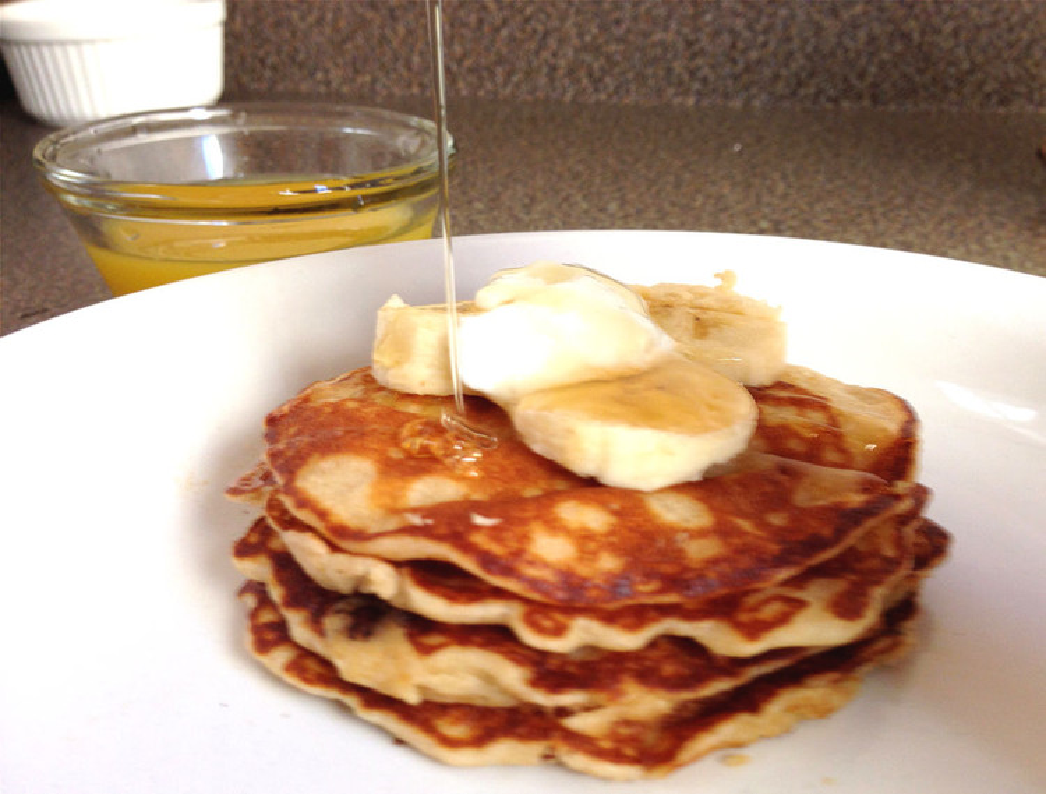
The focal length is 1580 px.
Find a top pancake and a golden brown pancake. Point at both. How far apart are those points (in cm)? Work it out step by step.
Top pancake: at (561, 514), depth ~ 23.3 cm
Golden brown pancake: at (580, 574), depth ~ 22.4 cm
Gap in the image plane ~ 0.8 cm
Depth gap = 23.3 - 22.4 = 0.9 cm
Total distance = sqrt(gap in the image plane**2 + depth gap**2) = sqrt(0.8**2 + 0.9**2) = 1.2 cm
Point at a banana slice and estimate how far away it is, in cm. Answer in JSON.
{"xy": [640, 424], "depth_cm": 23.6}
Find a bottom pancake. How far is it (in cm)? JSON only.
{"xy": [571, 744], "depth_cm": 22.2}
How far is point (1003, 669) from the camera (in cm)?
23.8
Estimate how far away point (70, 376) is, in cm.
29.0
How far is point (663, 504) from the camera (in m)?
0.24
